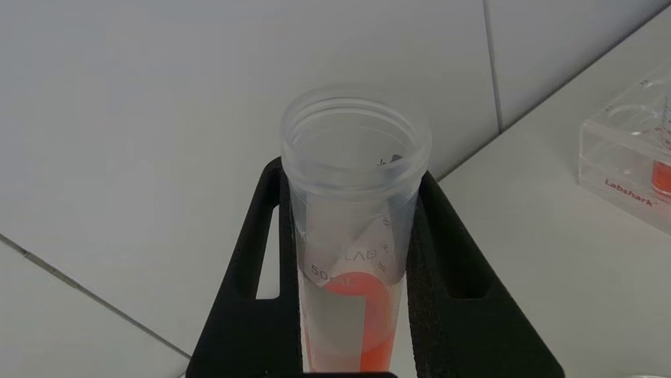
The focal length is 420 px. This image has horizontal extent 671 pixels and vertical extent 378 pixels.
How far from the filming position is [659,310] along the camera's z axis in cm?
30.8

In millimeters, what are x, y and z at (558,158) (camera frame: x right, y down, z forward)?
(209, -29, 408)

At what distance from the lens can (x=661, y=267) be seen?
0.32m

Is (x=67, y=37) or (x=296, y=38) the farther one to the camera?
(x=296, y=38)

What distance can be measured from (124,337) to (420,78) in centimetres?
33.9

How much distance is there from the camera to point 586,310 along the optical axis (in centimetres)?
32.3

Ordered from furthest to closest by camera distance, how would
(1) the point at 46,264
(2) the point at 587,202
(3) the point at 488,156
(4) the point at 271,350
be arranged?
(3) the point at 488,156 → (2) the point at 587,202 → (1) the point at 46,264 → (4) the point at 271,350

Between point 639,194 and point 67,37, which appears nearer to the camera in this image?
point 67,37

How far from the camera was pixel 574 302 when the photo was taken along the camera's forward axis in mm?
329

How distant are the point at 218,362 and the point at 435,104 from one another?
362 mm

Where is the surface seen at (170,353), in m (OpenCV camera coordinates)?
(-0.156, 0.155, 0.392)

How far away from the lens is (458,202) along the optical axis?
417mm

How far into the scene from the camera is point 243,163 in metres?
0.32

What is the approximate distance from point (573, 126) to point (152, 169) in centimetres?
38.9

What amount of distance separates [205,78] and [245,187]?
0.10 meters

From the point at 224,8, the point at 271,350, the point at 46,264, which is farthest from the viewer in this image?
the point at 46,264

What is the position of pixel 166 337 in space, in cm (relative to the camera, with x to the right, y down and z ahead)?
(-15.5, 13.6, 38.0)

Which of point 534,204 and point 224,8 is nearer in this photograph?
point 224,8

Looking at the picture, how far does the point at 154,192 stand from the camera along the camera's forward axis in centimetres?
29.8

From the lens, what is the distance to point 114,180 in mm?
277

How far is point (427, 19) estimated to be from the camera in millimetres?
339

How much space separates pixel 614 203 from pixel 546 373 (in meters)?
0.35
